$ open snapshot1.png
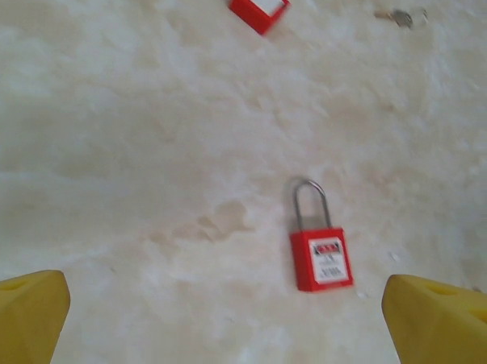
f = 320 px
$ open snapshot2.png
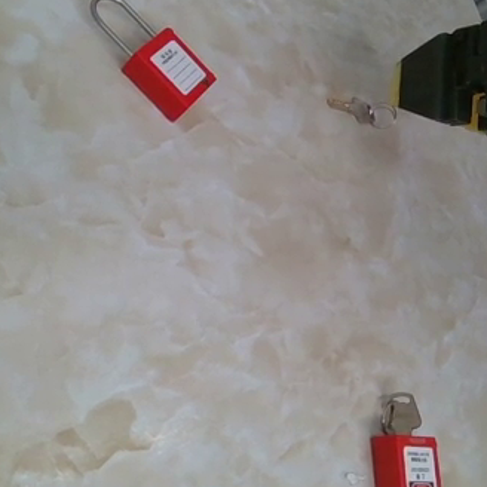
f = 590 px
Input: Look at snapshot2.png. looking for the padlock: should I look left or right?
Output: Left.
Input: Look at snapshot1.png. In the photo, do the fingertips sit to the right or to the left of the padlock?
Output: Left.
